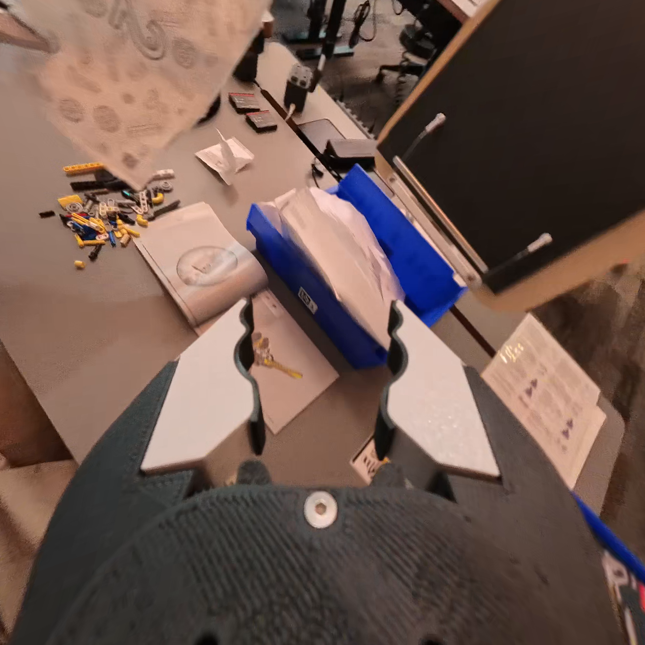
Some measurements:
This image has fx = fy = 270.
How far is point (562, 219) from where the picture was taken (millimetres)? Format: JSON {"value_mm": 320}
Can you measure point (4, 135) to point (356, 70) (millimetres)? Format: JSON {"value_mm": 2577}
Point (310, 61) is how far from the camera (millimetres)? Format: JSON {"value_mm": 2031}
Estimate how far from the lens point (4, 135) is. Measure in millimetres. Format: JSON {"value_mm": 396}
